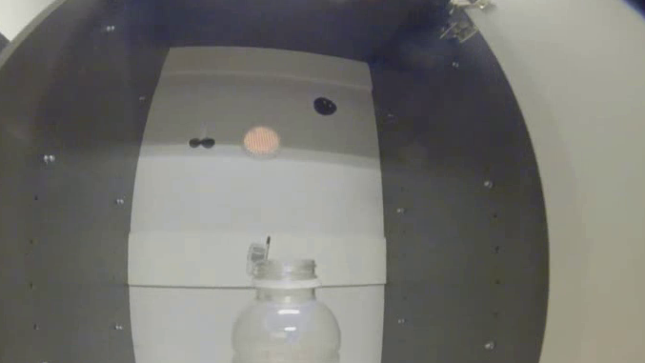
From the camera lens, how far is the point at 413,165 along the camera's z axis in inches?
15.25

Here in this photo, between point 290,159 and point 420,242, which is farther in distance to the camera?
point 290,159

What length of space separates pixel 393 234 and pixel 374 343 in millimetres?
187

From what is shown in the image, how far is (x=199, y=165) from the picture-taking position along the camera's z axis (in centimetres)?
41.2

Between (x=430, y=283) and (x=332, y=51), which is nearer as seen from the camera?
(x=430, y=283)

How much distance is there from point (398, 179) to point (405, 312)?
0.668ft

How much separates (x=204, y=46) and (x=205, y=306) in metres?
0.515

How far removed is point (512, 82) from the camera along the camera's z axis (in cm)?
21.5

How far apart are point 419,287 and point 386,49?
0.432m

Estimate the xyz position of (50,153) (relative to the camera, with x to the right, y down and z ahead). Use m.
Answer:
(-0.200, -0.040, 0.163)

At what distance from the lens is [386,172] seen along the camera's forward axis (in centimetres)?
45.8

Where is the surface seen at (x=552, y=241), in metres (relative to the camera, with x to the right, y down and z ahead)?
(0.164, 0.035, 0.167)

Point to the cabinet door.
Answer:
(626, 217)

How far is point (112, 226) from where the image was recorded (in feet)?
0.962

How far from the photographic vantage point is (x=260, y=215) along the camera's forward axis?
1.344 ft

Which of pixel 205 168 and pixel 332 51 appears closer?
pixel 205 168

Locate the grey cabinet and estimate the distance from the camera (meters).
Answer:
(45, 217), 0.155 meters

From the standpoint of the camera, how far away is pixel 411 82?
1.318ft

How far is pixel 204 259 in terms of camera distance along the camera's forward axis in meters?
0.365
